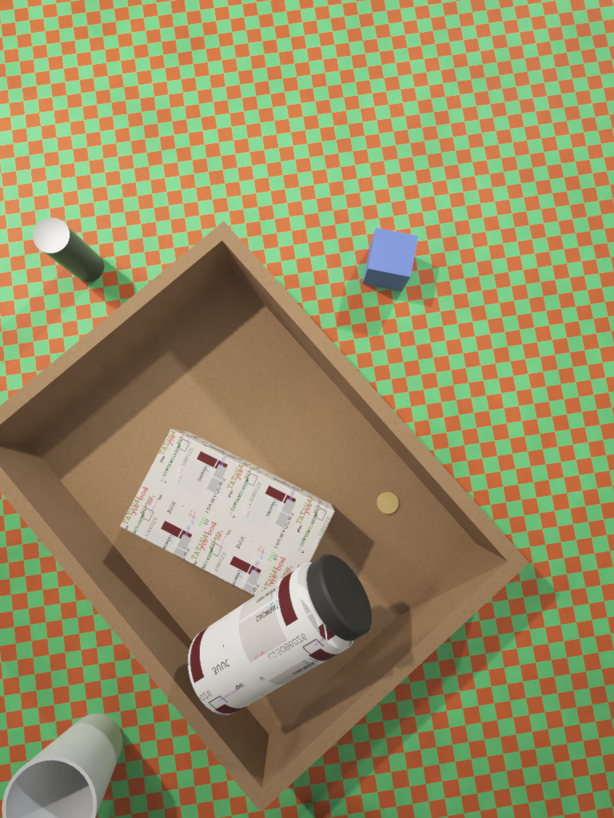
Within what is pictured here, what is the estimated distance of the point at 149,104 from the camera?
51.0cm

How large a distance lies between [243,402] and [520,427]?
0.286 m

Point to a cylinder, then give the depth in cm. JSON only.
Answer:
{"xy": [68, 249], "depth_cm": 42.7}

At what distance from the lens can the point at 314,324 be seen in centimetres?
41.3

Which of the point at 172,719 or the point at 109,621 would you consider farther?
the point at 172,719

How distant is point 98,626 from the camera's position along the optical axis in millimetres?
462

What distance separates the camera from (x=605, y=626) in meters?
0.463

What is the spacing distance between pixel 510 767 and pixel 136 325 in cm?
55.4

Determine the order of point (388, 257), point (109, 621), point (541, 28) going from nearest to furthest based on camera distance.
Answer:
point (109, 621)
point (388, 257)
point (541, 28)

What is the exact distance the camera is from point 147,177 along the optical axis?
1.649 ft

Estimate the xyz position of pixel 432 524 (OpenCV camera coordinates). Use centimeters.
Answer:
(12.6, 11.6, 46.8)

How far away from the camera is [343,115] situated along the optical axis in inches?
20.05

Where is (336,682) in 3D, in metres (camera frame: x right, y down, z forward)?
(0.027, 0.258, 0.439)

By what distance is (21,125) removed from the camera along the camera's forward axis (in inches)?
19.99

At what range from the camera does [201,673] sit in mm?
355

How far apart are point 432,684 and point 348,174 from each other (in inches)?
20.94

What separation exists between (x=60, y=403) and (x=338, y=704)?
376 millimetres

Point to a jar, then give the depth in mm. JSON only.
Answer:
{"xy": [279, 635], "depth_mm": 329}

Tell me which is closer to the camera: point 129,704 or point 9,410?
point 9,410
